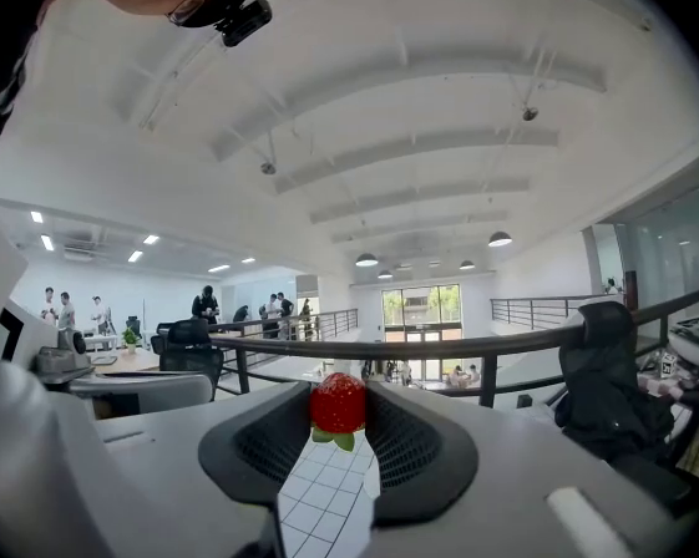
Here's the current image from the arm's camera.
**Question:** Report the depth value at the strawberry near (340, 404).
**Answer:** 0.09 m

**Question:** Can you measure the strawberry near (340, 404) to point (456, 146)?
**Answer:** 3.82 m

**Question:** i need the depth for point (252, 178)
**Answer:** 3.00 m

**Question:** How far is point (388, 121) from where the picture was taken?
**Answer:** 2.34 m

